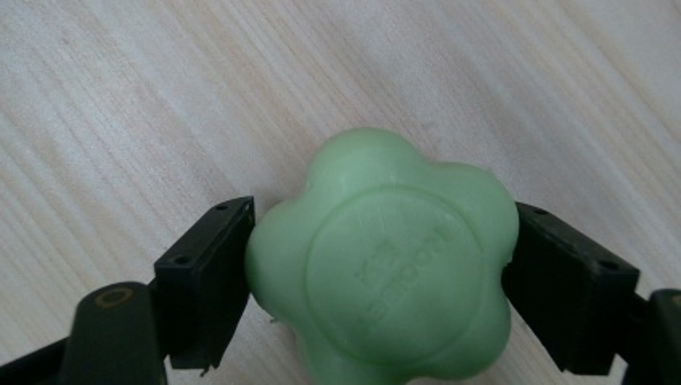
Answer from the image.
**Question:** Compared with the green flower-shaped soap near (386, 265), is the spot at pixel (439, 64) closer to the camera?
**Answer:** No

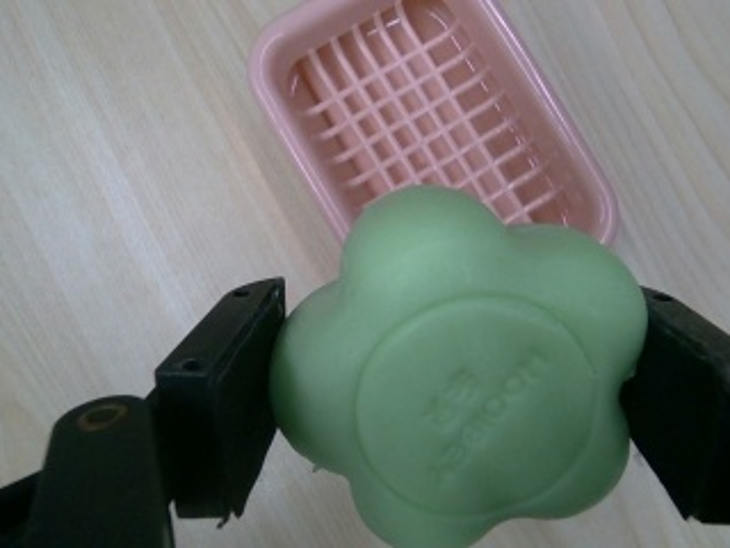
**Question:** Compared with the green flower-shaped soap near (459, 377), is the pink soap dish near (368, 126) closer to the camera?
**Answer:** No

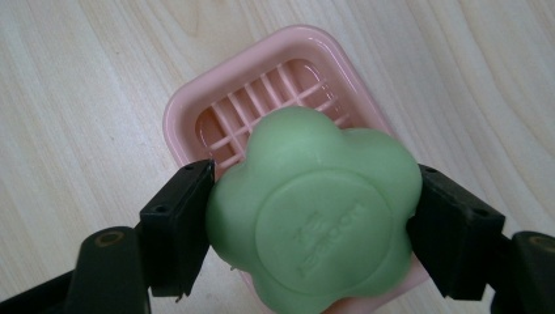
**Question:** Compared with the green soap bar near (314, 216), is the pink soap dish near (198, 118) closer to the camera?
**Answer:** No

